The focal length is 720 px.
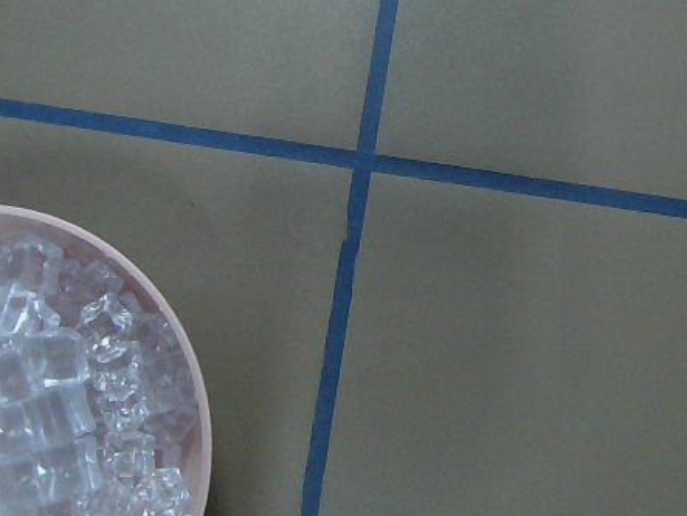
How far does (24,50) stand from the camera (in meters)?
0.399

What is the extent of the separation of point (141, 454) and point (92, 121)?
0.184m

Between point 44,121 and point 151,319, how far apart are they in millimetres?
144

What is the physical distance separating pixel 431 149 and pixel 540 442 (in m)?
0.167

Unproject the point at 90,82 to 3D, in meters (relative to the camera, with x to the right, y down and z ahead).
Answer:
(-0.143, -0.099, 0.398)

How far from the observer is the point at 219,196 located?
395 millimetres

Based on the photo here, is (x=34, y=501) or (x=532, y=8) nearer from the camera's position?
(x=34, y=501)

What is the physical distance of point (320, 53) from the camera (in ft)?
1.306

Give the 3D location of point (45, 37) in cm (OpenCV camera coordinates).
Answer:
(-17.0, -12.5, 39.9)

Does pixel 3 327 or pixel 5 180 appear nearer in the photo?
pixel 3 327

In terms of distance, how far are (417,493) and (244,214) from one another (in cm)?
17.6

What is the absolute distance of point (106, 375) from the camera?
336mm

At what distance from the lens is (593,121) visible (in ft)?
1.299

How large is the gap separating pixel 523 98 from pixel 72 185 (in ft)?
0.840

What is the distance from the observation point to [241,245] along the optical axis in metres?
0.394

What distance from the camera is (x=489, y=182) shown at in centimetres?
39.7

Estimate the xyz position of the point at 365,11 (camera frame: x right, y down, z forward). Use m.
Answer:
(0.012, -0.140, 0.399)

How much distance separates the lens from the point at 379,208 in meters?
0.394

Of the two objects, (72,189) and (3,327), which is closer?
(3,327)

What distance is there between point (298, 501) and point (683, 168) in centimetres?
27.6

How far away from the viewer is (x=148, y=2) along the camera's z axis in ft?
1.312
